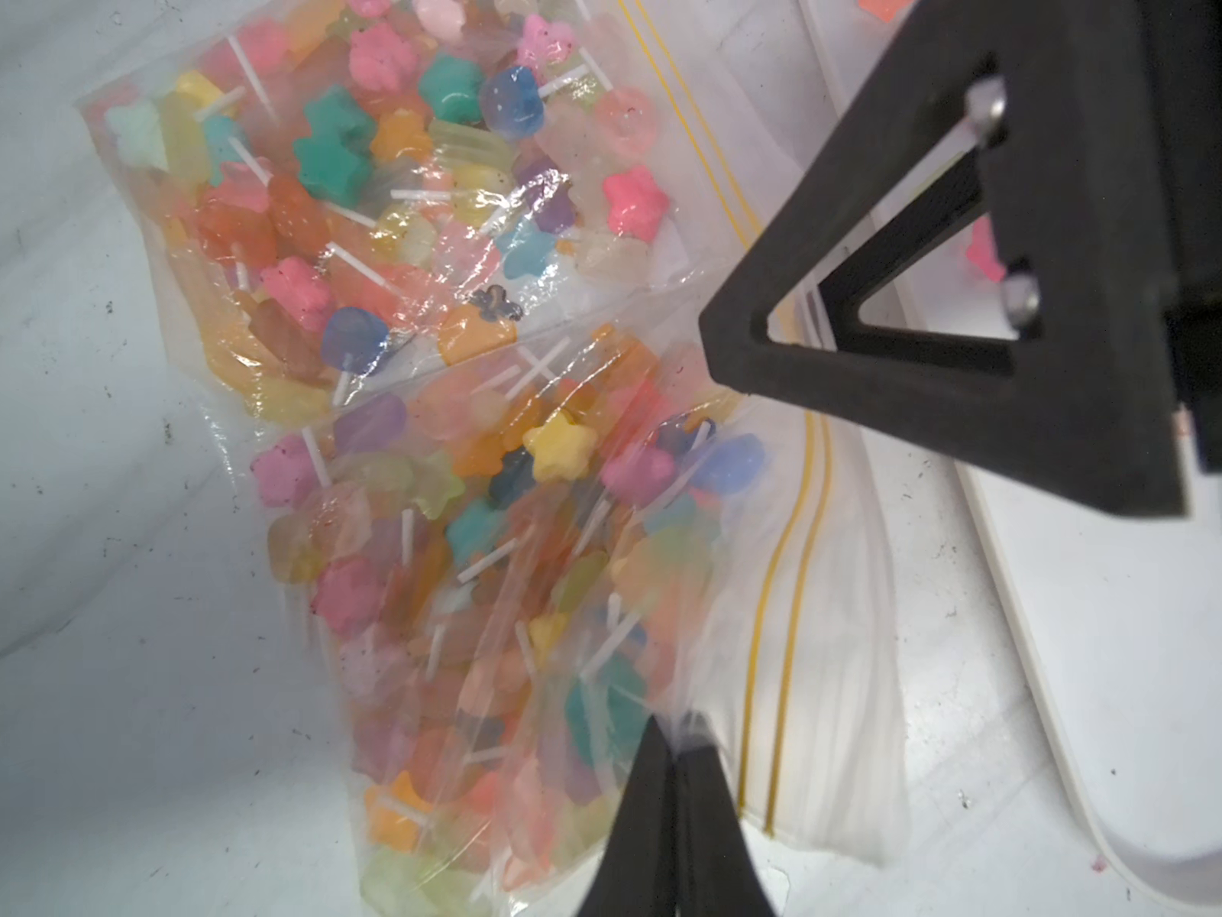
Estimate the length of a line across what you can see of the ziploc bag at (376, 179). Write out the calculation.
Physical size: about 19.9 cm
Edges: (151, 265), (656, 74)
Apparent size = sqrt((656 - 151)^2 + (265 - 74)^2) = 540 px
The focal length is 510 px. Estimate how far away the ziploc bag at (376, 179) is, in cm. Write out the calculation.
Depth = focal length * physical size / apparent size = 510 * 19.9 / 540 = 18.8 cm
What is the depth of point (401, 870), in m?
0.159
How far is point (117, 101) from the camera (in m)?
0.178
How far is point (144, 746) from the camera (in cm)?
17.1
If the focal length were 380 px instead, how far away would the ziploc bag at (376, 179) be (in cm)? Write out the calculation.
Depth = focal length * physical size / apparent size = 380 * 19.9 / 540 = 14.0 cm
